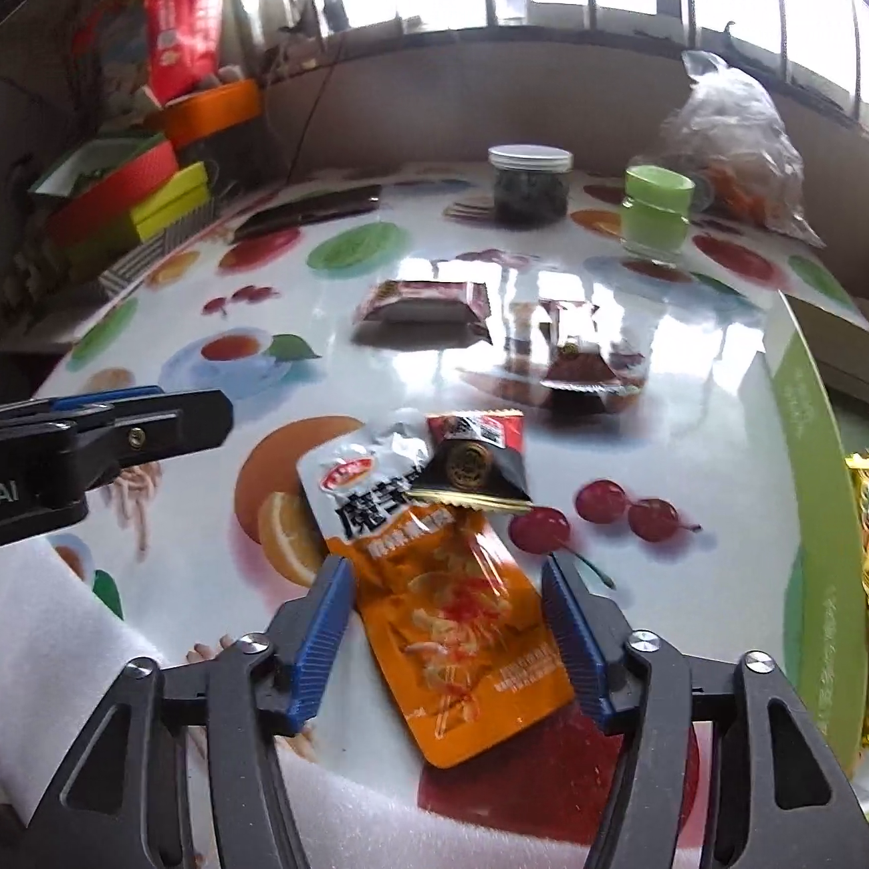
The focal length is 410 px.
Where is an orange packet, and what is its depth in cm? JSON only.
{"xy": [462, 641], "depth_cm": 10.9}
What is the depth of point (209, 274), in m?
0.309
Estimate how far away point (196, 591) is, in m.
0.130
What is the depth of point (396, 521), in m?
0.134
